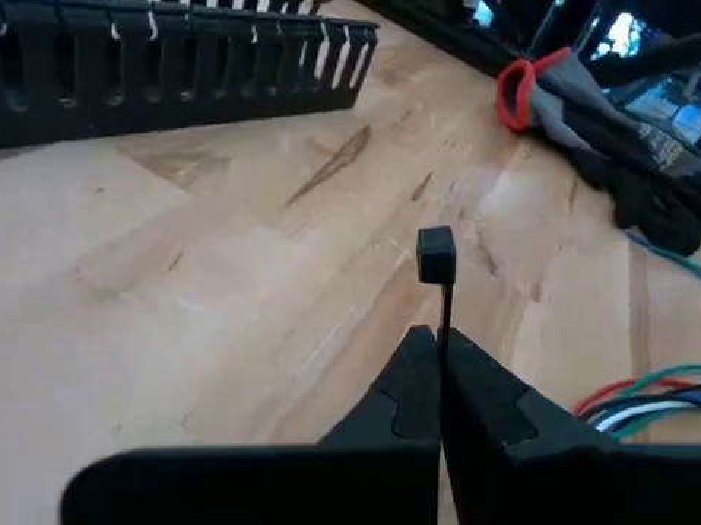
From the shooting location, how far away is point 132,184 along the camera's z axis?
0.170 meters

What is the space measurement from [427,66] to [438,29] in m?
0.076

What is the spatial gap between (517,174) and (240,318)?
0.221m

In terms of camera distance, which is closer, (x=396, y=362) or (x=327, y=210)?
(x=396, y=362)

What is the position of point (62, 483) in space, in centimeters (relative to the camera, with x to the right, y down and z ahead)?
(-5.7, 4.4, 9.9)

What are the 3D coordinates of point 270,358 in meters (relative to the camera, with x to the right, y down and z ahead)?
(-0.022, 0.027, 0.136)

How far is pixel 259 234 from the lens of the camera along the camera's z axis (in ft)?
0.566

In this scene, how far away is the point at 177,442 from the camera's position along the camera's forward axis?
0.111 metres

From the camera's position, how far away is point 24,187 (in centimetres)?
15.3

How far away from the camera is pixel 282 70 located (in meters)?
0.222

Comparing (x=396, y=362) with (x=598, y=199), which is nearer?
(x=396, y=362)

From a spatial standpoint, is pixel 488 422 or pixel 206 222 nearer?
pixel 488 422

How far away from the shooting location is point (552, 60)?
0.367 m

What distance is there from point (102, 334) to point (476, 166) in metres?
0.224

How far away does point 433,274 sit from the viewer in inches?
3.71

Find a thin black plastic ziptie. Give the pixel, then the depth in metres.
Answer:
(437,263), 0.092 metres

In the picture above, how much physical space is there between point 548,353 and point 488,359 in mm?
109

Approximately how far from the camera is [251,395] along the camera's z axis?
0.412 feet
